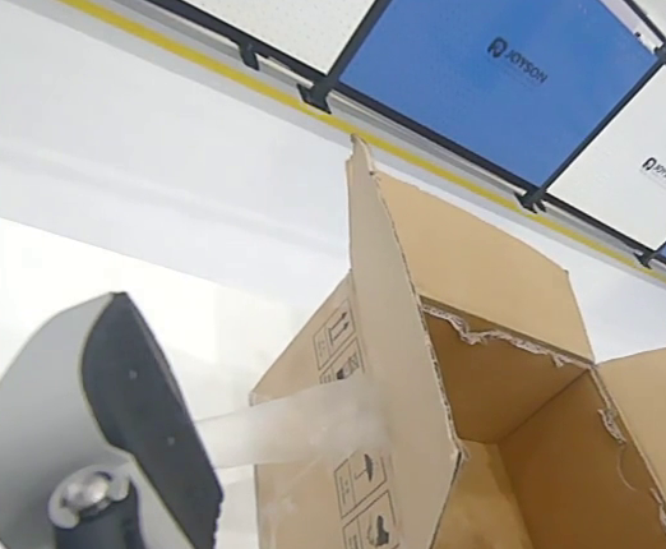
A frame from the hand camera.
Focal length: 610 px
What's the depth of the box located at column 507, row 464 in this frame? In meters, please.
0.634 m.

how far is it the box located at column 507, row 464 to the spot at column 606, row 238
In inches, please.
138.7 in.

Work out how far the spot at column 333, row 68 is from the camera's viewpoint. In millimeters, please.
2597 mm.

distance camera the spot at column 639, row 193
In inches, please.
136.7 in.

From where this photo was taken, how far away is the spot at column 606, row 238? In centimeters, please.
375.1 cm.

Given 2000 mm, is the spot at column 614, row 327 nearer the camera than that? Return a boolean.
False

